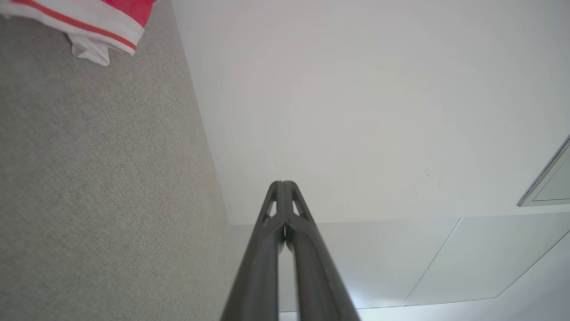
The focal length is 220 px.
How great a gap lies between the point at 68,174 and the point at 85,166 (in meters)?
0.014

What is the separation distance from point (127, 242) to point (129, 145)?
89 mm

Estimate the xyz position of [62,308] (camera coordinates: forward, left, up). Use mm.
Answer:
(138, 150, -105)

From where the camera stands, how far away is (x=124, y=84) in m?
0.200

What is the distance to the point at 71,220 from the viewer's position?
5.75 inches

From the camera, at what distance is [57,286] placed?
135mm

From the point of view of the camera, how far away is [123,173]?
0.193 meters

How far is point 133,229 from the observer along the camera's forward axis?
204 millimetres

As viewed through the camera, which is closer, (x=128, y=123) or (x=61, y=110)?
(x=61, y=110)

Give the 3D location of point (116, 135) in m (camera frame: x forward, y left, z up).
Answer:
(0.187, 0.146, 0.016)

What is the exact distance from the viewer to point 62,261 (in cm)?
14.0

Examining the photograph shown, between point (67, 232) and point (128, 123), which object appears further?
point (128, 123)

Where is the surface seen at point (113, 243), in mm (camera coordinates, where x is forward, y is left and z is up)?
(180, 144, -76)

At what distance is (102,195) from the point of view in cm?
17.1

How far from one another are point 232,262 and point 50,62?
0.580m

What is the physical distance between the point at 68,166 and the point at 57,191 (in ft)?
0.059

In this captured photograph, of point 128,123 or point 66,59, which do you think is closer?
point 66,59

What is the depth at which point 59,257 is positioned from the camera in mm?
137

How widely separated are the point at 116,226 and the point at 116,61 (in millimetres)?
145

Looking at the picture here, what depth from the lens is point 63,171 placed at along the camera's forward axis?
141 mm
